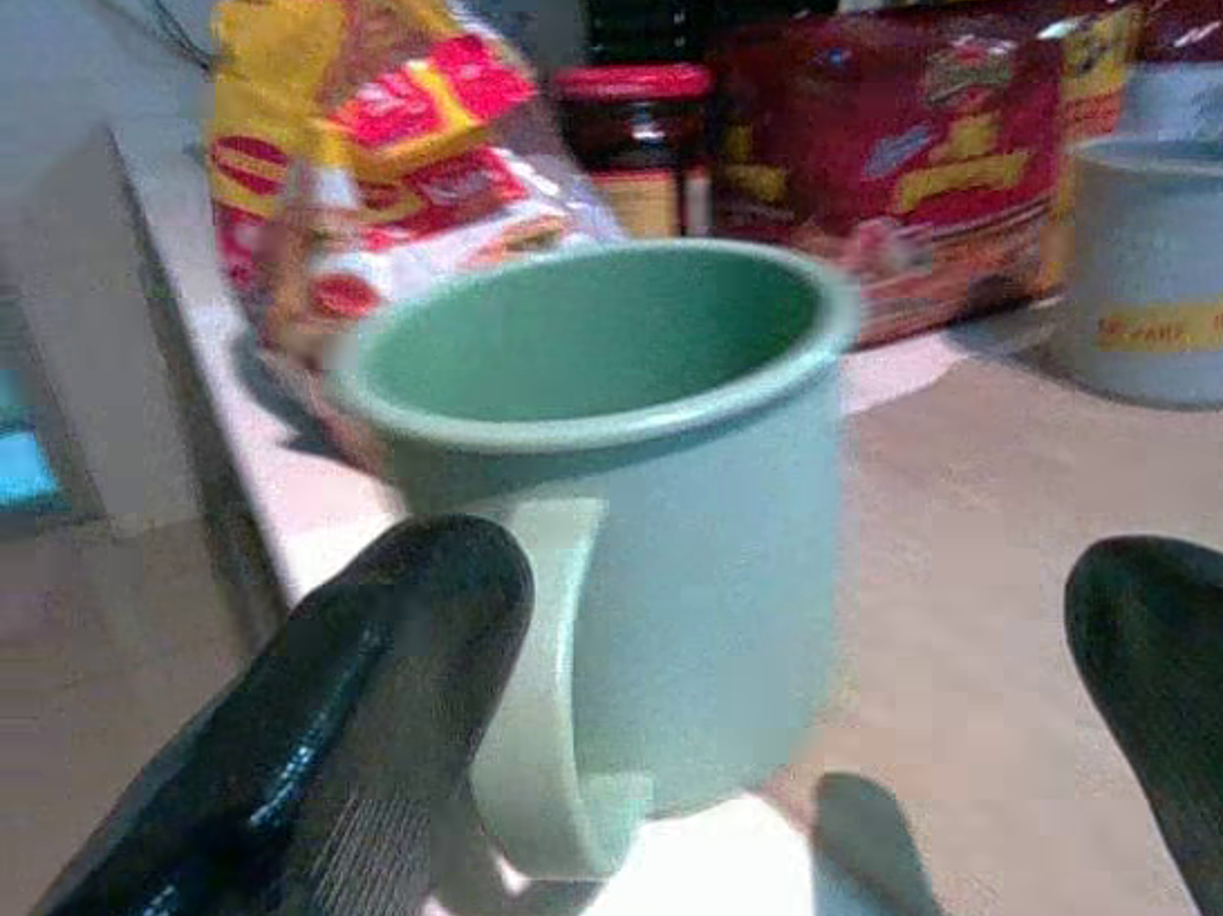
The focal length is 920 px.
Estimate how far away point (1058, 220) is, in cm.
41.2
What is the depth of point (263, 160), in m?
0.312
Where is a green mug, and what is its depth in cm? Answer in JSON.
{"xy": [664, 612], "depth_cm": 13.7}
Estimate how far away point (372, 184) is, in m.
0.258
